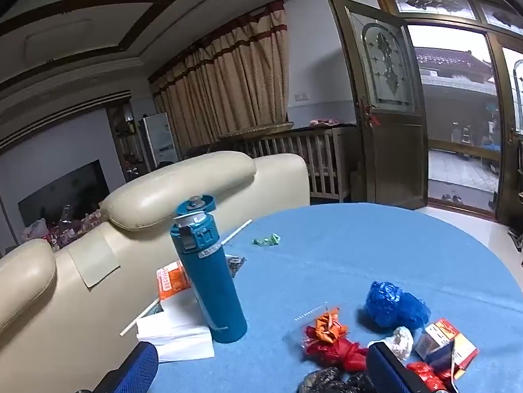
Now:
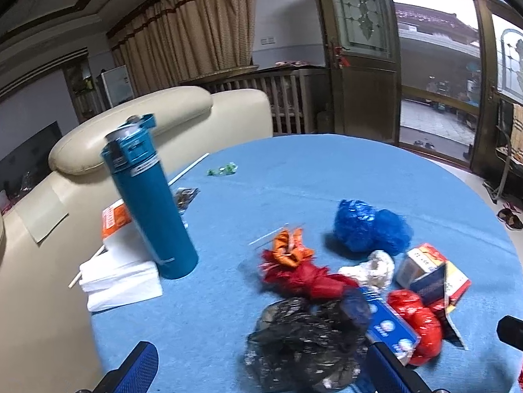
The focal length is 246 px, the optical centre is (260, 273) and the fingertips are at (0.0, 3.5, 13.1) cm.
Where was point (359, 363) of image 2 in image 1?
out of view
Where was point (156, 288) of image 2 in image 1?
[209, 350]
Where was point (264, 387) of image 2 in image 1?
out of view
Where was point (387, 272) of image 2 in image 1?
[407, 346]
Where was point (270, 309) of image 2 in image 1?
[310, 377]
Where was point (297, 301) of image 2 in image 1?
[332, 372]
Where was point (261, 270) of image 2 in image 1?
[304, 344]
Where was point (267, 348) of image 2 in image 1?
out of view
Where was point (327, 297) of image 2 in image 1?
[356, 370]
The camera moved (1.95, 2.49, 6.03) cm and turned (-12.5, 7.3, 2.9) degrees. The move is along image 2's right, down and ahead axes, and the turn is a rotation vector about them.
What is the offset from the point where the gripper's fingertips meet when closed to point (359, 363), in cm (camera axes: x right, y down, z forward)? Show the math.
In image 1: out of view, so can't triangulate
Depth: about 17.3 cm
Right of the camera: about 7.8 cm
Down from the camera: about 7.1 cm
Offset = (right, down, depth) - fingertips = (7.8, 7.1, 17.3) - (0.0, 3.5, 13.1) = (7.8, 3.6, 4.2) cm
Between the fingers? no
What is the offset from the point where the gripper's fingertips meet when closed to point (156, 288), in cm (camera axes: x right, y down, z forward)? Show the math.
In image 1: (209, 350)
Lens distortion: too large to triangulate
Depth: about 31.8 cm
Right of the camera: about -14.4 cm
Down from the camera: about 2.1 cm
Offset = (right, down, depth) - fingertips = (-14.4, 2.1, 31.8) - (0.0, 3.5, 13.1) = (-14.4, -1.4, 18.7) cm
Between the fingers? no
